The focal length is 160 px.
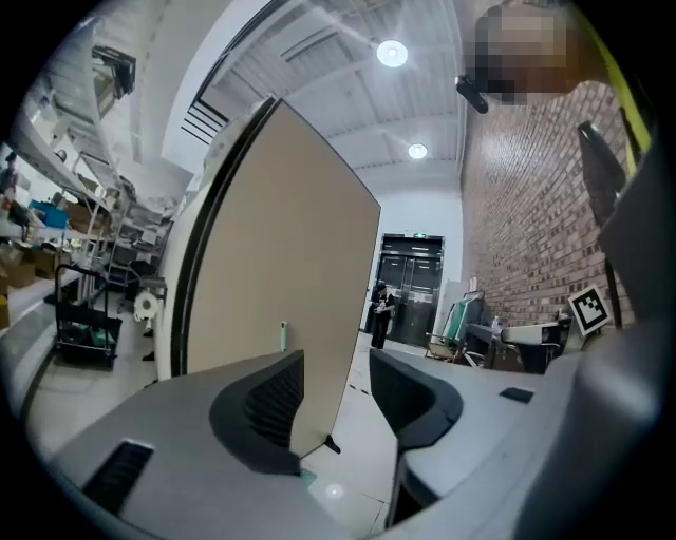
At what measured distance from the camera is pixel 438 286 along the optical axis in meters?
4.26

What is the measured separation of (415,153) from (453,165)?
6.016 feet

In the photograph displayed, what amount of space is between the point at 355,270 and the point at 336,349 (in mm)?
447

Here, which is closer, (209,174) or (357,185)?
(209,174)

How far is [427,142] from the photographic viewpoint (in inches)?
145.64

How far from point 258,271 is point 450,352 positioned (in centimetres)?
240.7

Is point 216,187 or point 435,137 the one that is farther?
point 435,137

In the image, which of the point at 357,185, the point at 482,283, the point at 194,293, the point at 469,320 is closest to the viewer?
the point at 194,293

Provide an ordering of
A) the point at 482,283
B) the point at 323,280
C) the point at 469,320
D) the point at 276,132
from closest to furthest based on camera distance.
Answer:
the point at 276,132 < the point at 323,280 < the point at 469,320 < the point at 482,283

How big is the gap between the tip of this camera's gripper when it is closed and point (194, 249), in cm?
42.8

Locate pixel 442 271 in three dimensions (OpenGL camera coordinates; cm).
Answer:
(302.1, -6.3, -422.1)

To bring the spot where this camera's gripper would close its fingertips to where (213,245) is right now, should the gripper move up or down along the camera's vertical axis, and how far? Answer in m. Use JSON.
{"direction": "up", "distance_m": 0.116}

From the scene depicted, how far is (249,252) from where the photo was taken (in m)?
0.42

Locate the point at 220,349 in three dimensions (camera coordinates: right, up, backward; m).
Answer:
(-0.335, -0.227, -0.360)

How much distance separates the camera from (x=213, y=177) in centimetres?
32.8

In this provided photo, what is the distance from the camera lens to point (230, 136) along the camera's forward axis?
0.34m

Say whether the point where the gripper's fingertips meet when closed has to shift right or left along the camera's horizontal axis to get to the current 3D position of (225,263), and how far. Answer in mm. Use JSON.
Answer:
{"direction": "left", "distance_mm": 309}

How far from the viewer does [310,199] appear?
0.57 metres

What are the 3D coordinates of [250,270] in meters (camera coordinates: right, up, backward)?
(-0.257, -0.003, -0.429)

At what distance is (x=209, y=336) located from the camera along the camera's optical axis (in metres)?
0.34

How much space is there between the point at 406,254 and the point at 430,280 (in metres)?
1.08

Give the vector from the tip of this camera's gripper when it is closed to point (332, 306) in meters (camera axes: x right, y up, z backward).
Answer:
(-0.042, -0.123, -0.634)

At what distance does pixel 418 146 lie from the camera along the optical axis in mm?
3468

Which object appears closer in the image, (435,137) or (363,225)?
(363,225)

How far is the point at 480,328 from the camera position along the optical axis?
1204mm

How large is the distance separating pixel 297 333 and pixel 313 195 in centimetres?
54.4

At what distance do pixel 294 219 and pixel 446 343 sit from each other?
2823 millimetres
